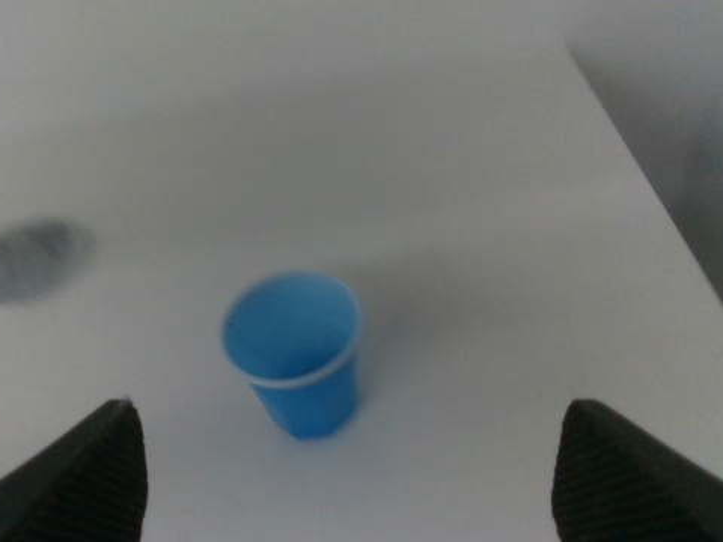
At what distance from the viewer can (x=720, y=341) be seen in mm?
378

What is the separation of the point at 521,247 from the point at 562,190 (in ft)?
0.206

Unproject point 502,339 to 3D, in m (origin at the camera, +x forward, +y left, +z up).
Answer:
(0.392, -0.079, -0.039)

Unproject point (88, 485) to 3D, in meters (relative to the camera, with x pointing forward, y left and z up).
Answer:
(0.091, 0.037, -0.029)

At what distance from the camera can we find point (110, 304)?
0.445 meters

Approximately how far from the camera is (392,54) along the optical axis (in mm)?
600

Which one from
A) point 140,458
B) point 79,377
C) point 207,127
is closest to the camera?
point 140,458

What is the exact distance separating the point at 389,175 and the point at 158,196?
0.182 meters

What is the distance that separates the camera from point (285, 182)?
52.2cm

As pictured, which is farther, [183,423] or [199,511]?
[183,423]

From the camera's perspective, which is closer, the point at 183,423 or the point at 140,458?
the point at 140,458

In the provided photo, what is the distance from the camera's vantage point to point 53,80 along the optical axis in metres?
0.574

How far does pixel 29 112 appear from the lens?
591 mm

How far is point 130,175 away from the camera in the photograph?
0.554m

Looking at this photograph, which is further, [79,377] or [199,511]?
[79,377]

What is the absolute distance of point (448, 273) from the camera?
43.4cm

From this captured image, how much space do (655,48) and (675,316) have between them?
0.336 meters

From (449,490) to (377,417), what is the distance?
54 mm

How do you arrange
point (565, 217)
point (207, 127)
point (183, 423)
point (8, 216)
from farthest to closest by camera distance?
point (207, 127) → point (8, 216) → point (565, 217) → point (183, 423)

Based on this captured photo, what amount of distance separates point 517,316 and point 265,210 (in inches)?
7.89

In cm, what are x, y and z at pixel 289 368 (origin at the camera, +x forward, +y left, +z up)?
(37.9, 4.0, -5.4)

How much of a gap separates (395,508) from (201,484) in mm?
101

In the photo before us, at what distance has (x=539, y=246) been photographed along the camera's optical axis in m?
0.442
